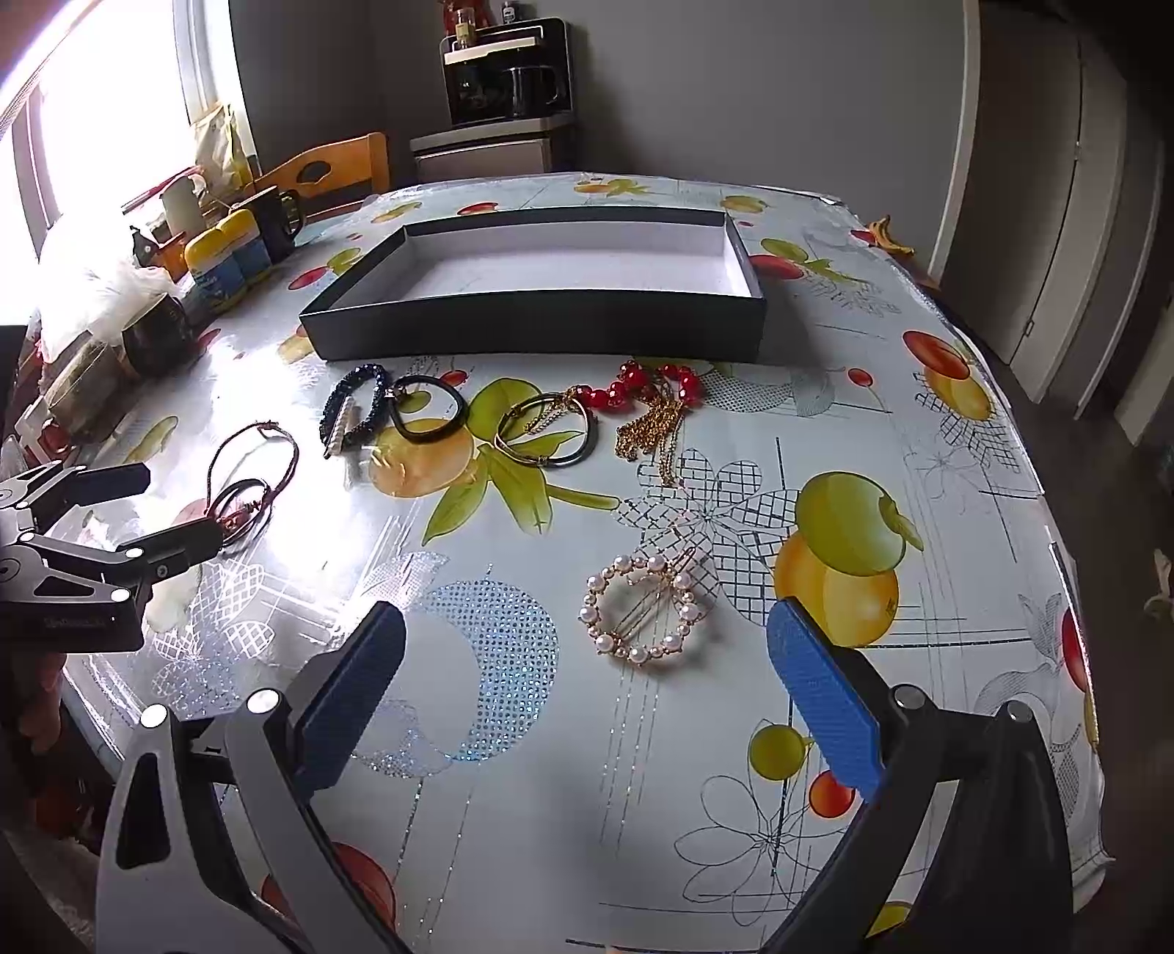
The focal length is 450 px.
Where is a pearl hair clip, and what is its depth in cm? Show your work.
Position in the image: (654, 568)
Opposite edges: (579, 612), (700, 607)
Size in the image = sqrt((700 - 579)^2 + (612 - 607)^2) = 121 px
True size ≈ 4.1 cm
Depth = focal length * true size / size in the image = 450 * 4.1 / 121 = 15.2 cm
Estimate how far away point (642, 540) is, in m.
0.17
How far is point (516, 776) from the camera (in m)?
0.12
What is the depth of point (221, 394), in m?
0.28
